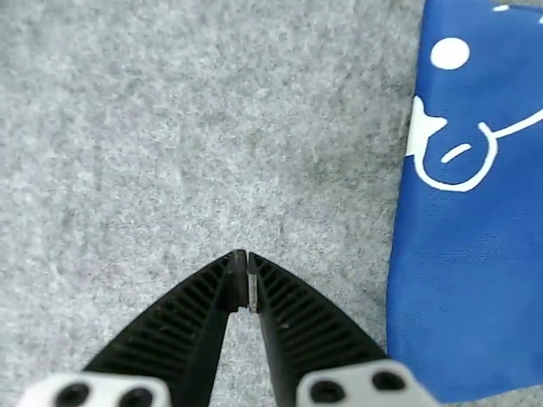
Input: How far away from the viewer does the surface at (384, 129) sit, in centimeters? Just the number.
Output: 15.7
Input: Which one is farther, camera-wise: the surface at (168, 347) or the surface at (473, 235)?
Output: surface at (473, 235)
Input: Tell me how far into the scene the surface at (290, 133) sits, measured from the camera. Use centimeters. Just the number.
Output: 15.7
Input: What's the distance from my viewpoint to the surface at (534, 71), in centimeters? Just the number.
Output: 13.8
